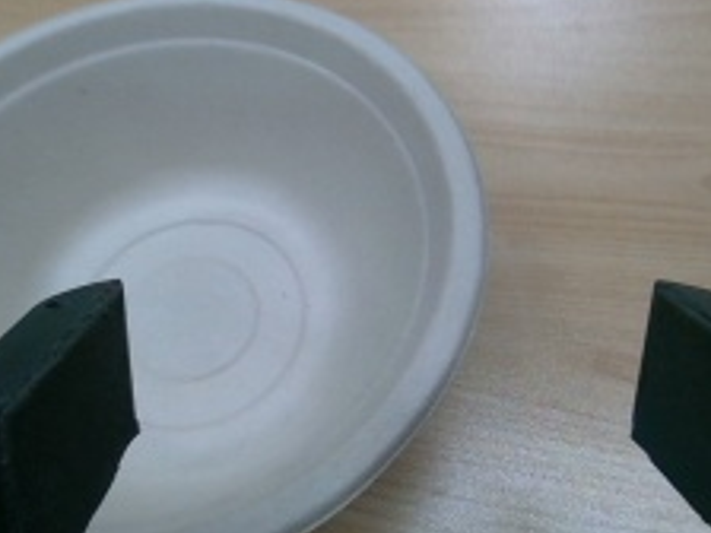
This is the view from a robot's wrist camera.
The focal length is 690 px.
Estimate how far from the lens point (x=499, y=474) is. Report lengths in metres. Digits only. 0.149
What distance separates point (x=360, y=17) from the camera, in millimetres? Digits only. 225
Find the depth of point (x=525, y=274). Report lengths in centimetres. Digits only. 17.4
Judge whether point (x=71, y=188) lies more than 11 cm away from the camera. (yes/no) yes
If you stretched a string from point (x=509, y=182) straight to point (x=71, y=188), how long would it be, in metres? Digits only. 0.117
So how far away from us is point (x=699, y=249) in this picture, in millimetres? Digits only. 176
